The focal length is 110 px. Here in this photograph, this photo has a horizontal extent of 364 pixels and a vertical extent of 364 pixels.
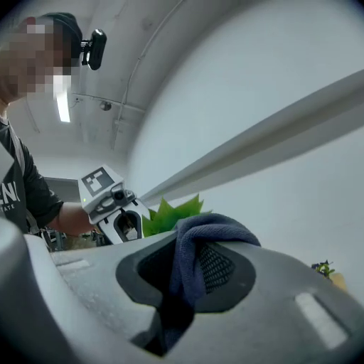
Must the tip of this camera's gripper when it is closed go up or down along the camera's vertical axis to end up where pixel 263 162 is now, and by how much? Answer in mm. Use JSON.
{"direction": "up", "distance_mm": 147}

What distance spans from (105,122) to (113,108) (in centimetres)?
47.3

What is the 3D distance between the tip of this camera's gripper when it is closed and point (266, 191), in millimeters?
528

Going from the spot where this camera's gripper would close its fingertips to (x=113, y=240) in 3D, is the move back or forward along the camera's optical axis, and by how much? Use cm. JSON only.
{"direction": "forward", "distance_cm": 4.1}

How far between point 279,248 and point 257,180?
367 mm

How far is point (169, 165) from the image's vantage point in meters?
0.895

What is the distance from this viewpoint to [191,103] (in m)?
0.699

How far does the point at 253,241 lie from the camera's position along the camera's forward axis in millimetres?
74

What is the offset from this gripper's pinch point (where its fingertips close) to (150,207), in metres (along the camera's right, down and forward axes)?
(-0.485, 0.340, 1.518)

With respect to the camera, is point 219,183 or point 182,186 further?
point 182,186

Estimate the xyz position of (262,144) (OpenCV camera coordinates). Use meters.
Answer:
(0.418, -0.200, 0.451)

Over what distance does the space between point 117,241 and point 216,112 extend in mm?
672

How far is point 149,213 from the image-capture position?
0.195 metres

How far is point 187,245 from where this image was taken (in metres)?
0.086

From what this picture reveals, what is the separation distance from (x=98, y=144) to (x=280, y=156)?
3.558m

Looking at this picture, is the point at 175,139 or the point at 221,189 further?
the point at 175,139

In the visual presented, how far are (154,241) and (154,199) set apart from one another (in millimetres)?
1505

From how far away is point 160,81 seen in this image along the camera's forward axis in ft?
4.215

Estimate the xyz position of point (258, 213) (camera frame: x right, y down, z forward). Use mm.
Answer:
(391, 163, 462)

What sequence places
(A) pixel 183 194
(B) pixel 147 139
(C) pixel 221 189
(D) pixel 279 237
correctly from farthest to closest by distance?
(B) pixel 147 139, (A) pixel 183 194, (C) pixel 221 189, (D) pixel 279 237

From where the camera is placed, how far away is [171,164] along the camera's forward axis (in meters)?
0.867

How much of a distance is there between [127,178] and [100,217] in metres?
2.744

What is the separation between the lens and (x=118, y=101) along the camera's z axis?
4.799ft

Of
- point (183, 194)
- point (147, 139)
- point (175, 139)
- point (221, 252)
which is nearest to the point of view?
point (221, 252)

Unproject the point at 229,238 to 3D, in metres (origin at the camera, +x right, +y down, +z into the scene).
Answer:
(0.038, 0.047, 0.077)

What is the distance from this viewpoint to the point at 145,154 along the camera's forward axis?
1455mm

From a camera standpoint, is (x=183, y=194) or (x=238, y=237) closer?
(x=238, y=237)
